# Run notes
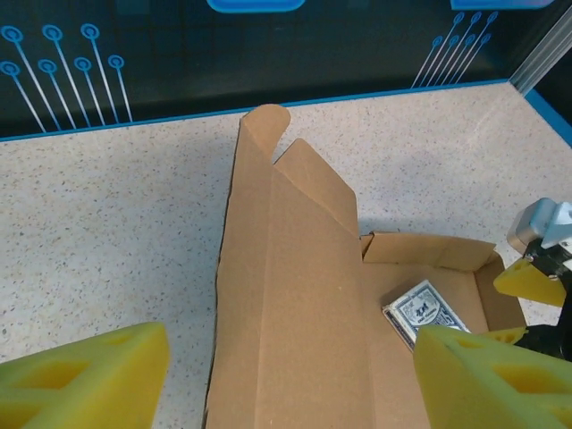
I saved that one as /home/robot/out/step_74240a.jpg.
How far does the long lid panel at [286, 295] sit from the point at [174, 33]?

Going straight from the point at [174, 33] to the long lid panel at [286, 295] covers 14 inches.

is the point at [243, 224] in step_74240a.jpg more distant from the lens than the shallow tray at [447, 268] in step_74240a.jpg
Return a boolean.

False

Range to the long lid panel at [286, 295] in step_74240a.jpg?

The range from the camera to the long lid panel at [286, 295] in step_74240a.jpg is 10 inches.

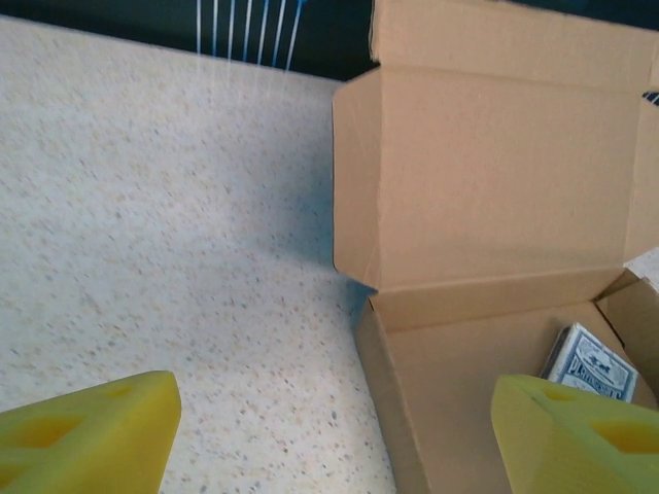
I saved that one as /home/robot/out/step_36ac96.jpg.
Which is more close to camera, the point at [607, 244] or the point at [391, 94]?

Looking at the point at [607, 244] and the point at [391, 94], what sits nearer the lens is the point at [391, 94].

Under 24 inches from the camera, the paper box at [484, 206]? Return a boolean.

True

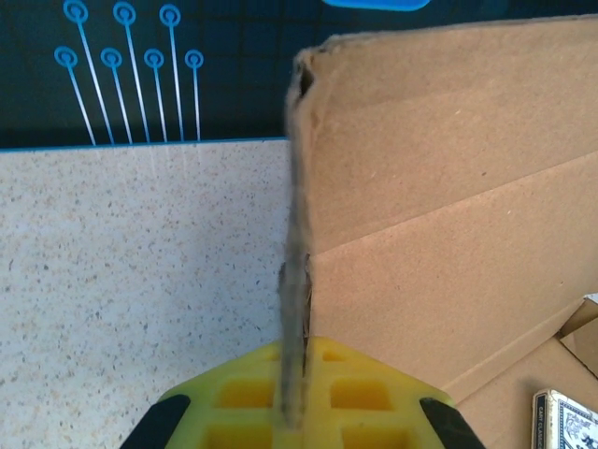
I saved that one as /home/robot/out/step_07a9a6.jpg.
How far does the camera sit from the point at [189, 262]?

The picture puts the point at [189, 262] at a depth of 12 inches.

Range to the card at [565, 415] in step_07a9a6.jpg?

The card at [565, 415] in step_07a9a6.jpg is at a depth of 10 inches.

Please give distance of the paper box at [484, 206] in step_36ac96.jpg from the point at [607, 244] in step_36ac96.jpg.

The 3D distance between the paper box at [484, 206] in step_36ac96.jpg and the point at [607, 244] in step_36ac96.jpg comes to 6 inches.

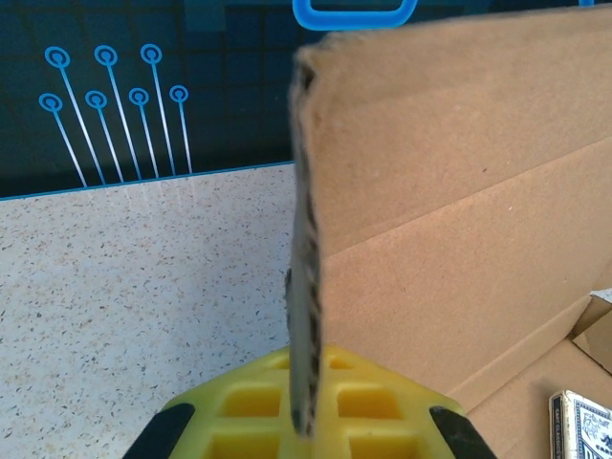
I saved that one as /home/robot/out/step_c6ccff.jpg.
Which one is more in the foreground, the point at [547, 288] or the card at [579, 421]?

Measured from the camera, the closer of the point at [547, 288] and the card at [579, 421] is the point at [547, 288].

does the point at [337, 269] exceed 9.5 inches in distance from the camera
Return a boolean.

False

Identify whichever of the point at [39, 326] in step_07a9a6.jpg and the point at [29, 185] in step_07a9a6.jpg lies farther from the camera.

For the point at [39, 326] in step_07a9a6.jpg versus the point at [29, 185] in step_07a9a6.jpg, the deeper object is the point at [29, 185] in step_07a9a6.jpg.

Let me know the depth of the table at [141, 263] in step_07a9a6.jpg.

Seen from the camera, the table at [141, 263] in step_07a9a6.jpg lies at a depth of 12 inches.

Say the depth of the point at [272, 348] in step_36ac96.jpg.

The point at [272, 348] in step_36ac96.jpg lies at roughly 12 inches from the camera.

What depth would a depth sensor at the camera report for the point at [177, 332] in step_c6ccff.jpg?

From the lens, the point at [177, 332] in step_c6ccff.jpg is about 11 inches away.

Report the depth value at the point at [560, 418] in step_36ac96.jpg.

Along the camera's viewing axis, the point at [560, 418] in step_36ac96.jpg is 3 inches out.

